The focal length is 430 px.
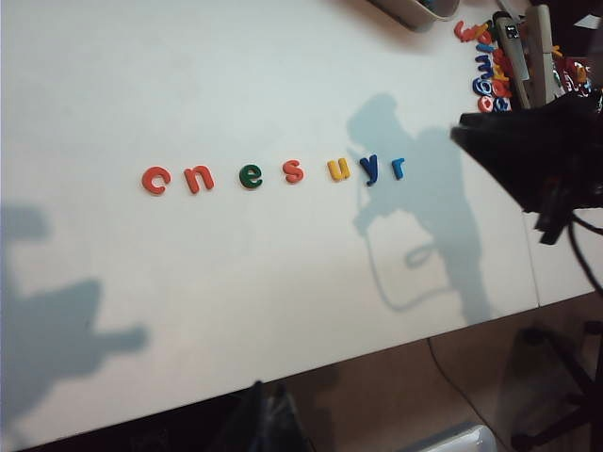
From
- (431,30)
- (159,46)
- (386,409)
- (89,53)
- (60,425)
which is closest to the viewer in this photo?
(60,425)

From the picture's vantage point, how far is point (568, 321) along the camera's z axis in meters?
1.855

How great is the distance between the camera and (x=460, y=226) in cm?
56.3

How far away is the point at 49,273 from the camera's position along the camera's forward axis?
1.121ft

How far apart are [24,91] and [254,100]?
20.2 cm

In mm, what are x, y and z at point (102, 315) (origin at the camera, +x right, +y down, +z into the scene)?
(-171, 73, 355)

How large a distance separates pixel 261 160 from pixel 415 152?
0.212 m

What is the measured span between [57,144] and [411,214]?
379mm

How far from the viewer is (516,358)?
1.676 metres

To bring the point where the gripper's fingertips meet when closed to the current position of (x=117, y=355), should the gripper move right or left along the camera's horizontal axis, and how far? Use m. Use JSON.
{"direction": "left", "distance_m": 0.150}

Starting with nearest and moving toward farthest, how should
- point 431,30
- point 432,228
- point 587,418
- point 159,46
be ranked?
point 159,46 → point 432,228 → point 431,30 → point 587,418

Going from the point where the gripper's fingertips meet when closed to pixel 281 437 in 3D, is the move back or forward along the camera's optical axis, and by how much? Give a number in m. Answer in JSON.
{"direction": "back", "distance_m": 0.017}

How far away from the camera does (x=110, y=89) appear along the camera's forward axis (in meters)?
0.383

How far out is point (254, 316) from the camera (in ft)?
1.362

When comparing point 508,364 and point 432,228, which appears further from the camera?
point 508,364

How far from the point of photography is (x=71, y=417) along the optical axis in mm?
335

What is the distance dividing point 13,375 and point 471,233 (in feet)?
1.689

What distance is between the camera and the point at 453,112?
58.7 centimetres

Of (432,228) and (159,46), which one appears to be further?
(432,228)

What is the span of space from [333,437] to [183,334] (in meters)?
1.053

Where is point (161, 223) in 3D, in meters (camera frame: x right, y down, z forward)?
(-0.134, -0.003, 0.387)

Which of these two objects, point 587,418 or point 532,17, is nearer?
point 532,17

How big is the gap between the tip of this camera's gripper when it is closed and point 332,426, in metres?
1.309

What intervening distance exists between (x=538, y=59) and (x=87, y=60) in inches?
23.19

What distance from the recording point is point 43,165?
1.149 ft

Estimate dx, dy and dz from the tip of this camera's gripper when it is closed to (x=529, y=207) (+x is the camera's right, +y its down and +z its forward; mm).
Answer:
(176, -53, 230)

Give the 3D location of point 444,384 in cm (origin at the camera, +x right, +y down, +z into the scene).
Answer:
(46.7, 54.7, 149.1)
